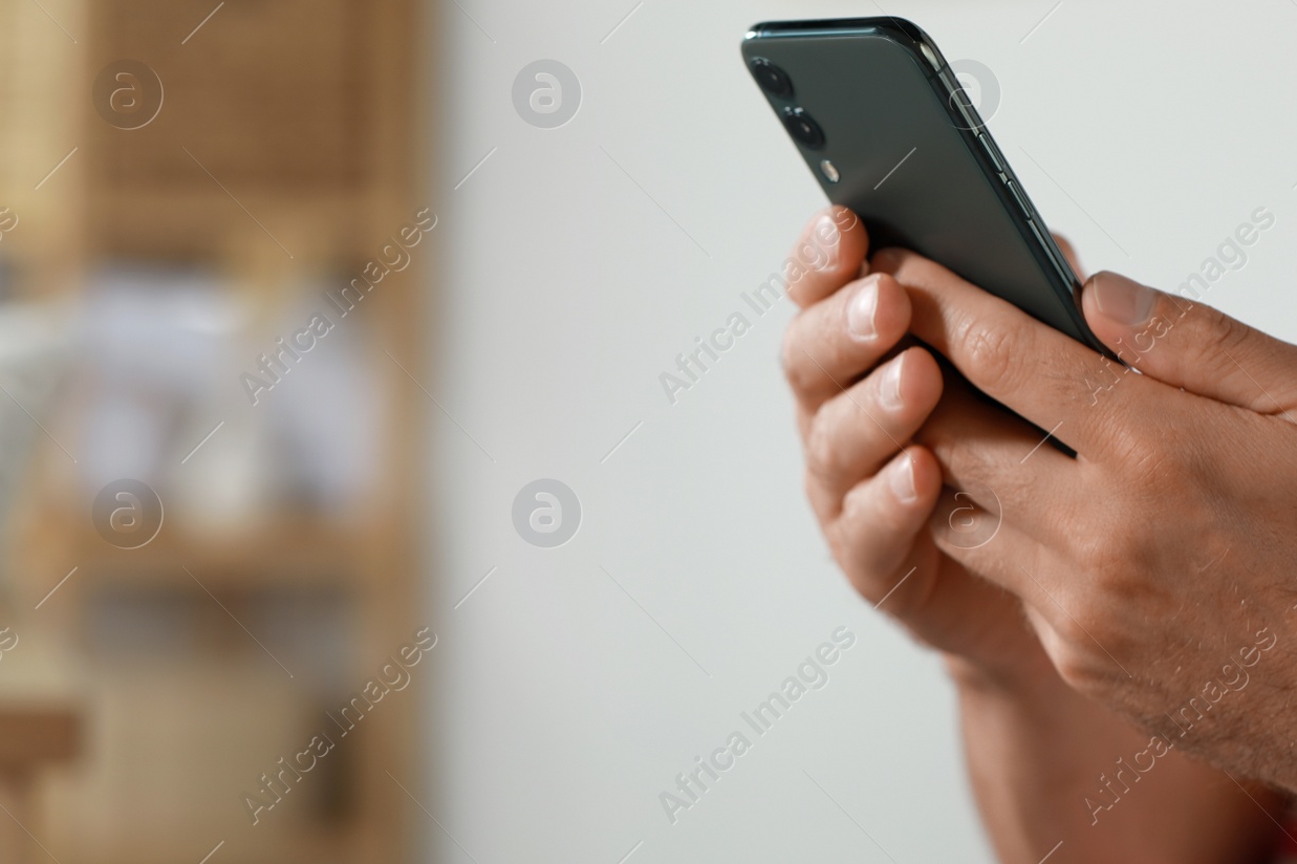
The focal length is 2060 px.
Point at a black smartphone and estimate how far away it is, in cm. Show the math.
Position in the image: (912, 155)
Edge pixels: (771, 21), (1117, 357)
Span in pixels = √((1117 − 771)² + (357 − 21)²) = 482 px
Real span ≈ 10.8 cm
Depth = focal length × real span ÷ span in pixels = 2060 × 10.8 ÷ 482 = 46.2 cm
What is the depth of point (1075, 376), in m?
0.45
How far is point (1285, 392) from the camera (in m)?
0.44
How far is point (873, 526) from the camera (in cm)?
50.0
